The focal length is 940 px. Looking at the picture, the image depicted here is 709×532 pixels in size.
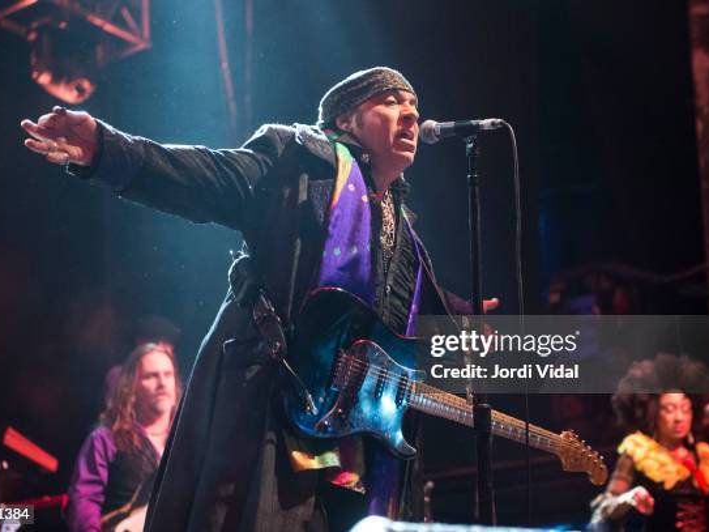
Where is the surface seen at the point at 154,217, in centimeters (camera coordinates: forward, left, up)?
(553, 118, 29)

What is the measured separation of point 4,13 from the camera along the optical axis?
16.2ft

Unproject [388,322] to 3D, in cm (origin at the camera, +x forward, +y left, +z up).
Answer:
(326, -12, -20)

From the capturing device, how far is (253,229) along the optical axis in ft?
10.2

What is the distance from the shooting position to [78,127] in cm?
267

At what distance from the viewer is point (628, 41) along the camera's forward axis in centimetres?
988

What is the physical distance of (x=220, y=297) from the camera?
5.70 metres

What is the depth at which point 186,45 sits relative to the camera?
559 cm

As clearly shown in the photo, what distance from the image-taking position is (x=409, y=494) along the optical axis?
10.6ft

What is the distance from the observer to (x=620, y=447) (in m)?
5.89

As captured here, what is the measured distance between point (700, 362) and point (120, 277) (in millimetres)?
3854

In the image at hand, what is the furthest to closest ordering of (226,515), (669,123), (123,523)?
(669,123) > (123,523) > (226,515)

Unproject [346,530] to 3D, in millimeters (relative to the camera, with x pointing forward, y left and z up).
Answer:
(3021, 25, -850)

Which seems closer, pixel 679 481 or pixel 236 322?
pixel 236 322

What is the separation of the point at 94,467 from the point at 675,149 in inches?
275

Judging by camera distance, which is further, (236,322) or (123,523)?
(123,523)

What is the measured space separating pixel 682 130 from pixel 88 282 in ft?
22.0

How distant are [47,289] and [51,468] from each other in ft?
3.24

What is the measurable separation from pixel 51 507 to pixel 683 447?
3865mm

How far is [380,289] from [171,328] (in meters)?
2.59

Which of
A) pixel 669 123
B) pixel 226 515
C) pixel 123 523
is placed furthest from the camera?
pixel 669 123

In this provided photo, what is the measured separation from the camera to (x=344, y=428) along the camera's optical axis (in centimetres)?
295
